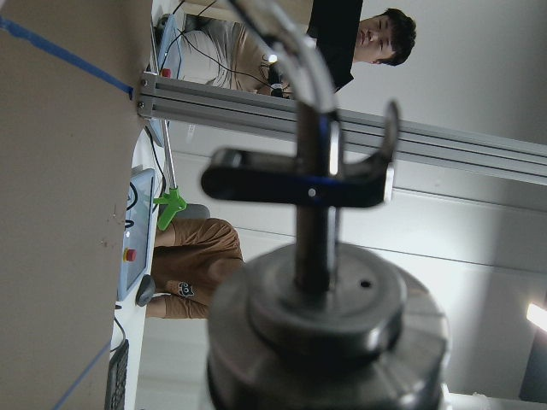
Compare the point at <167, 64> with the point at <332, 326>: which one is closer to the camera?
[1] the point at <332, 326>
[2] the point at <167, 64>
[1] the point at <332, 326>
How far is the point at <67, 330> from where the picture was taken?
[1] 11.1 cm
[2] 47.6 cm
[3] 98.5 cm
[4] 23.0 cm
[2] 47.6 cm
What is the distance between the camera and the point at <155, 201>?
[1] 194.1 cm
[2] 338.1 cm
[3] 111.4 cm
[3] 111.4 cm
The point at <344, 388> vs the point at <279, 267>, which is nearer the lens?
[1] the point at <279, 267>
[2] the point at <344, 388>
[2] the point at <344, 388>
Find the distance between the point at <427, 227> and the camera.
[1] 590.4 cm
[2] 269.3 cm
[2] 269.3 cm
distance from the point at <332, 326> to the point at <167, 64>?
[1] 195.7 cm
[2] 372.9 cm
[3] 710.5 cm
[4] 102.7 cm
[4] 102.7 cm
